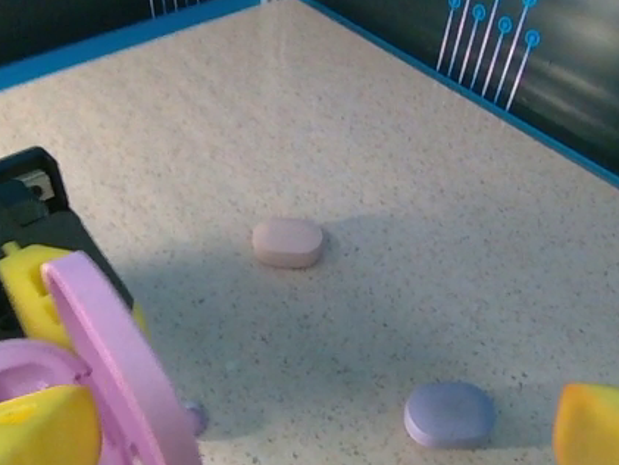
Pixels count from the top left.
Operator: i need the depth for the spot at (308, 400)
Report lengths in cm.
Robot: 41.7 cm
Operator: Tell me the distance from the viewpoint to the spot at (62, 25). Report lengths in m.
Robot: 0.731 m
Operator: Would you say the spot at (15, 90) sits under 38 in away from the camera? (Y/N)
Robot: Y
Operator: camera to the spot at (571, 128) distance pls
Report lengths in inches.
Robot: 25.0 in
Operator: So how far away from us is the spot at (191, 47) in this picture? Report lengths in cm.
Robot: 73.8 cm
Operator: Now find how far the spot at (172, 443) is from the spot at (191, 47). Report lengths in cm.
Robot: 69.7 cm
